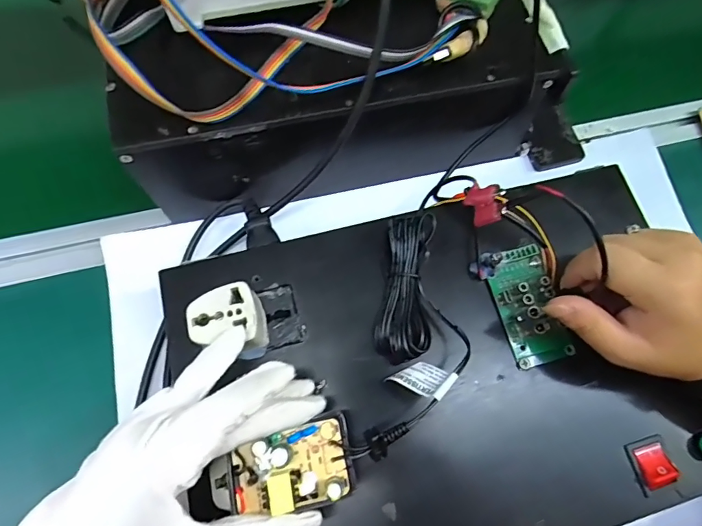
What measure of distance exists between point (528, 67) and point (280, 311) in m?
0.236

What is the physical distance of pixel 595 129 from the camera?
417 mm

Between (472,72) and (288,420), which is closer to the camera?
(288,420)

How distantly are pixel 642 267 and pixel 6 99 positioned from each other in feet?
1.971

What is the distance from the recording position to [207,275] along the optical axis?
0.313 m

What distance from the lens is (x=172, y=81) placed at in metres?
0.324

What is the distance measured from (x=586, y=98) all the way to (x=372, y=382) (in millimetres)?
1271

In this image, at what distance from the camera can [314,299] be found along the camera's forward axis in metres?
0.327

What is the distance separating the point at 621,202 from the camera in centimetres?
32.9

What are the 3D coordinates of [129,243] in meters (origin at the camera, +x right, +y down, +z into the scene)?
(-0.175, -0.016, 0.375)

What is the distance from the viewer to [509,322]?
0.294 metres

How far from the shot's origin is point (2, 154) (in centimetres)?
50.1

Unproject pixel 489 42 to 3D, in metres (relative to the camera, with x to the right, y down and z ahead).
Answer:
(0.100, -0.159, 0.317)

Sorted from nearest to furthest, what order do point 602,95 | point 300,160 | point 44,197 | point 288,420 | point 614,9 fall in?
point 288,420, point 300,160, point 44,197, point 614,9, point 602,95

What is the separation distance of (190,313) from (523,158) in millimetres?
315

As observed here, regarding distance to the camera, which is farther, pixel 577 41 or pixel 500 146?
pixel 577 41

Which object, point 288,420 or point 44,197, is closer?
point 288,420

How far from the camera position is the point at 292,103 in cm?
30.0

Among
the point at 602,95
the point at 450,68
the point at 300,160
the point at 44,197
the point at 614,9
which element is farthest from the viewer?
the point at 602,95

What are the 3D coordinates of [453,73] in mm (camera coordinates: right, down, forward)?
(71, -131, 308)

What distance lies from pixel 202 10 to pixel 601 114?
4.158 ft

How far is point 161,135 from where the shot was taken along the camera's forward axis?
0.290 meters

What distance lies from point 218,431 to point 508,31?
31.6 centimetres
